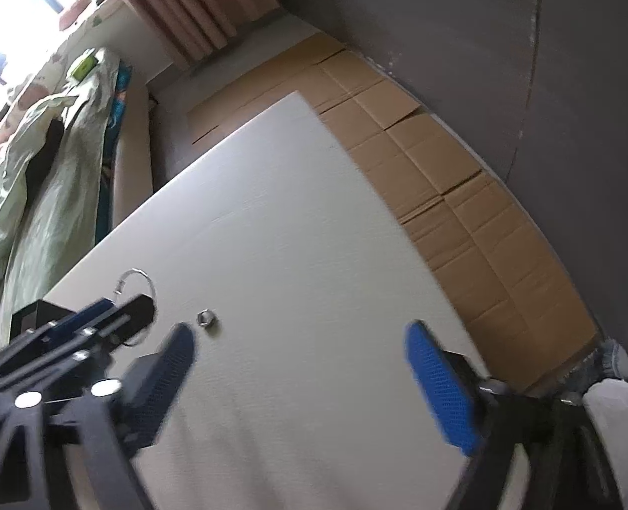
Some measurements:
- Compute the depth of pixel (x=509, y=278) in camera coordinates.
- 52.2 centimeters, roughly.
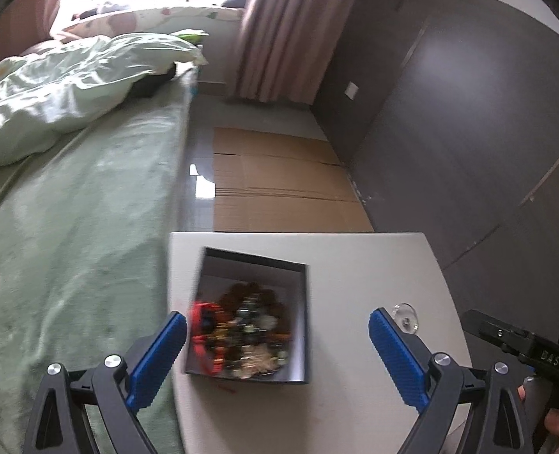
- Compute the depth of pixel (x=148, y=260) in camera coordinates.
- 25.6 centimeters, roughly.
